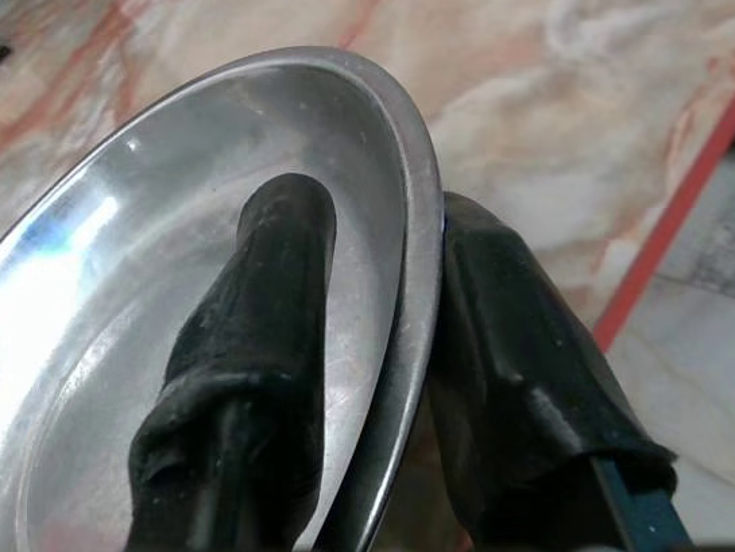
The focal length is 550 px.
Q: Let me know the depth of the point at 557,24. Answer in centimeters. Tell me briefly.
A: It's about 17.2 cm away.
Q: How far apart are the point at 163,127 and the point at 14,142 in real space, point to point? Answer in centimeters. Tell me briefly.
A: Just about 23.4 cm.
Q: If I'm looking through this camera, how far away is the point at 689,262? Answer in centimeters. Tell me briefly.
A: 86.5 cm.
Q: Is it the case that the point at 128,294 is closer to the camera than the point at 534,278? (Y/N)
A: N
